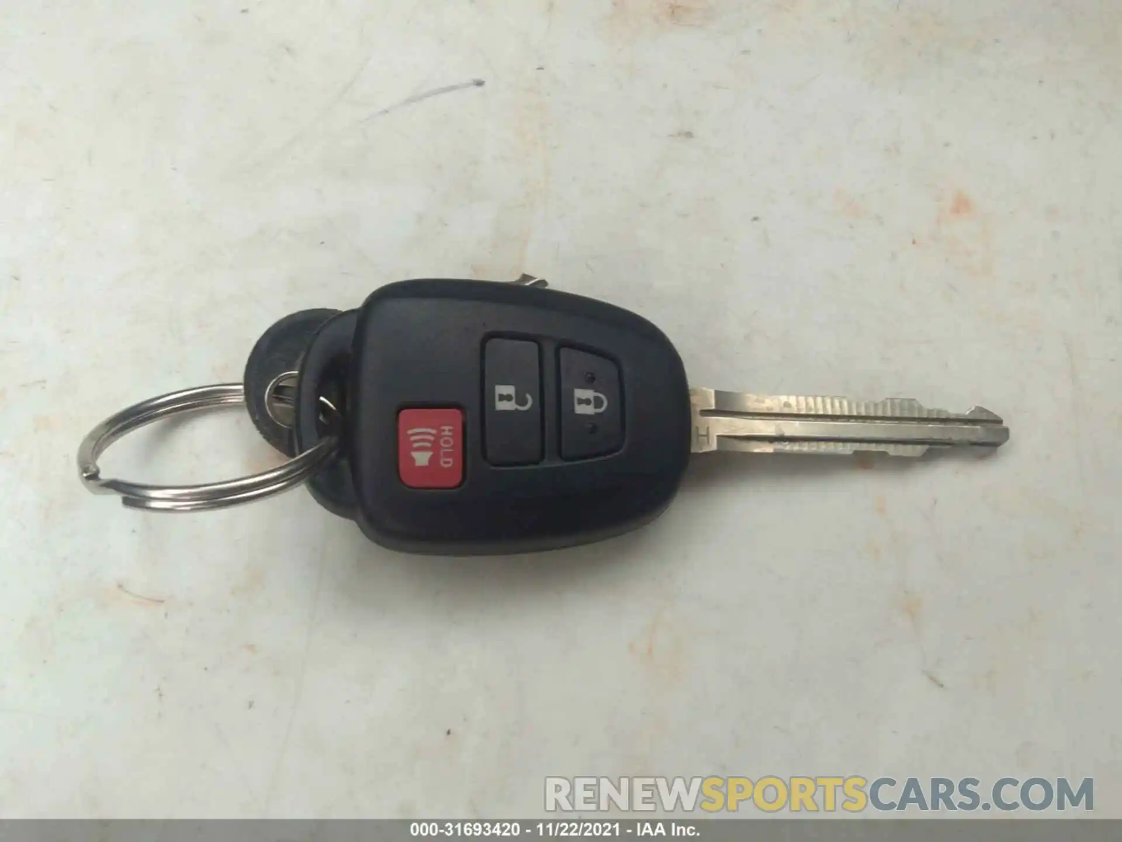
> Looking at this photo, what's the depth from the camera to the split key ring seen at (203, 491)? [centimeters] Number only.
15.0
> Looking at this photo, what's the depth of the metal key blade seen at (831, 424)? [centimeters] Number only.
17.9
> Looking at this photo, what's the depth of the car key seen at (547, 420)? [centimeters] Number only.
16.0
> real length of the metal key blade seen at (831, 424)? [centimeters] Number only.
4.6
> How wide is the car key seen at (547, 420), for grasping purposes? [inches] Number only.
1.3
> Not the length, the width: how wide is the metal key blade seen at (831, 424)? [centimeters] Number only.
0.8
